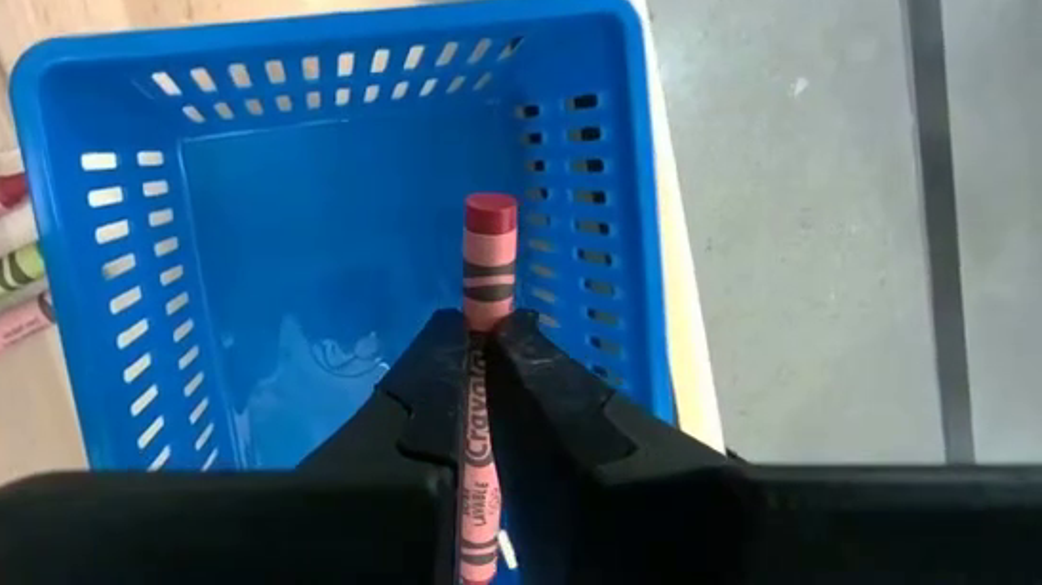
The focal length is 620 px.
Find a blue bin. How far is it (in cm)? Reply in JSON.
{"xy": [261, 155], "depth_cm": 16.0}
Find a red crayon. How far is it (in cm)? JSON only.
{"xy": [490, 233], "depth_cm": 9.8}
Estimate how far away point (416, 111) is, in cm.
16.6
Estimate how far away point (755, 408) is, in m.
1.18
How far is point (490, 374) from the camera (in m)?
0.10
